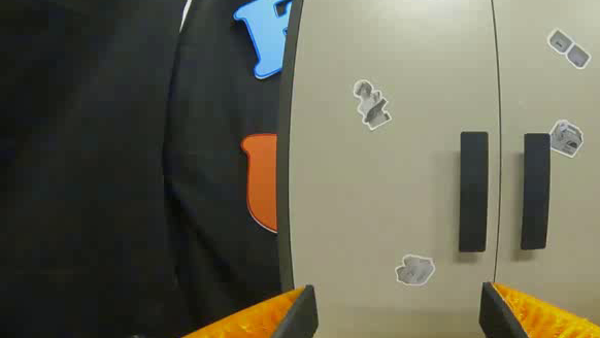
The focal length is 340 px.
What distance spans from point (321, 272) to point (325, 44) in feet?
1.035

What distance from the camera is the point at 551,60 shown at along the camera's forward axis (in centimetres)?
28.7

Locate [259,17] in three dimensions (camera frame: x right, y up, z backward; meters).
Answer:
(-0.152, 0.499, -0.890)

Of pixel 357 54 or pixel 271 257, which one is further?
pixel 271 257

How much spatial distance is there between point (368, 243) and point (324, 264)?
64mm

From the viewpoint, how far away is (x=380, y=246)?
368mm

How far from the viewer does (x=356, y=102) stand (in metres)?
0.366

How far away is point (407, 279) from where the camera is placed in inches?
14.18

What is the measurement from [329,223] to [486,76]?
26.9cm

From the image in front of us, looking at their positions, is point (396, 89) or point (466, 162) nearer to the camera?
point (466, 162)

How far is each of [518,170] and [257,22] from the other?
855 millimetres

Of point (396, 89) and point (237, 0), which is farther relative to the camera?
point (237, 0)

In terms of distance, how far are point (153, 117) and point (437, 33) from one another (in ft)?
2.520

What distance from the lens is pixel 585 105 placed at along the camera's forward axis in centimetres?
27.6

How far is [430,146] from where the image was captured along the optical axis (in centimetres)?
34.3

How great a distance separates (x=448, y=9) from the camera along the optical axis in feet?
1.072

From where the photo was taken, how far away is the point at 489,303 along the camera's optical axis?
0.122 metres

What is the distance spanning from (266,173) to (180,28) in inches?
23.48

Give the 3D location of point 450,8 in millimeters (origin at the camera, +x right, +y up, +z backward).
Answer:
(169, 224, -326)

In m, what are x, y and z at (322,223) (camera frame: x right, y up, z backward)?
(0.024, -0.073, -0.387)

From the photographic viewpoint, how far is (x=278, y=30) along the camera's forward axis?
872 mm
